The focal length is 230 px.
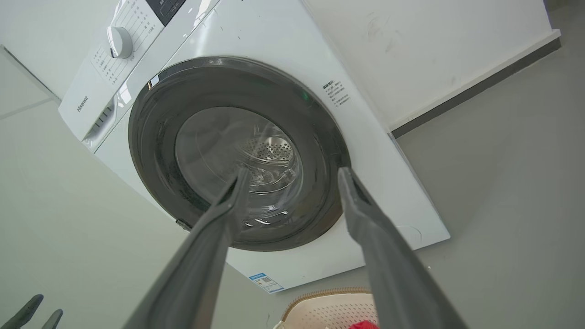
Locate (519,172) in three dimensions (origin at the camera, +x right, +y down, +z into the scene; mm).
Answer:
(614, 27, 578)

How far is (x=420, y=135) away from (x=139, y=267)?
145.7 centimetres

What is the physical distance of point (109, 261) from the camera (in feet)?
3.319

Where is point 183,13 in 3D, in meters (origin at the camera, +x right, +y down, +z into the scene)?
(-0.180, -0.250, 0.371)

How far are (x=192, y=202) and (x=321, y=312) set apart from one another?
1.426 feet

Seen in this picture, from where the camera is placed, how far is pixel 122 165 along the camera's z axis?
563 millimetres

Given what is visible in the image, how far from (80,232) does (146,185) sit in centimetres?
76.5

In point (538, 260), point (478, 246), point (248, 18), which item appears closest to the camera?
point (248, 18)

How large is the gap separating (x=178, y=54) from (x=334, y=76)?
28.2 centimetres

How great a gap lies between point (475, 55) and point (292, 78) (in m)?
0.870

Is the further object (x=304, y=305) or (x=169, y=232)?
(x=169, y=232)

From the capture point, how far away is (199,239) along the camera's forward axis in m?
0.075

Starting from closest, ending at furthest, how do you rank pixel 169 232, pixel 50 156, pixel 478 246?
pixel 478 246 < pixel 50 156 < pixel 169 232

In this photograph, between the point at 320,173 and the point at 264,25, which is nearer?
the point at 264,25

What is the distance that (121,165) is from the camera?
563mm

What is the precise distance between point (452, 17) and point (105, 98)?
1.087 m

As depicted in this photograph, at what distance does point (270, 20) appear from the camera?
34.9 cm

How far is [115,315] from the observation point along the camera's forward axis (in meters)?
0.931

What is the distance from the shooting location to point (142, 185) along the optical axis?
23.36 inches

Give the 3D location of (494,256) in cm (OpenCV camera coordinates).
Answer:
(46.1, 21.2, 48.9)

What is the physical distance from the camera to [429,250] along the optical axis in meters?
0.591

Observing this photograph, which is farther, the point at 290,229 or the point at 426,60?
the point at 426,60

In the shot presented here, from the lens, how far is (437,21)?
78.4cm
